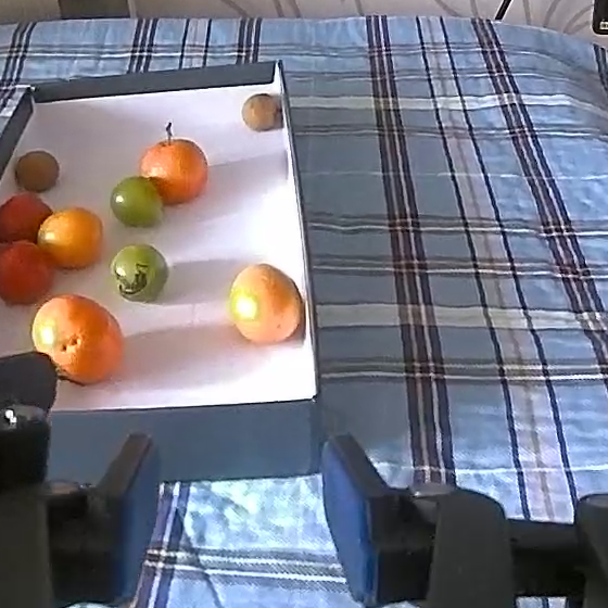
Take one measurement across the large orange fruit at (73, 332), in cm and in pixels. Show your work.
True size ~ 4.3 cm
Edges: (45, 302), (115, 377)
Size in the image = sqrt((115 - 45)**2 + (377 - 302)**2) = 103 px
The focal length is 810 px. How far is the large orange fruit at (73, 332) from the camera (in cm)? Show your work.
Depth = focal length * true size / size in the image = 810 * 4.3 / 103 = 33.8 cm
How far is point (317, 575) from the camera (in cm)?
25.9
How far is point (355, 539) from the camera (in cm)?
10.2
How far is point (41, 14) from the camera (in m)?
0.754
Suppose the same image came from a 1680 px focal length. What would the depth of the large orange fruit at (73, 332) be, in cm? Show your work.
Depth = focal length * true size / size in the image = 1680 * 4.3 / 103 = 70.1 cm
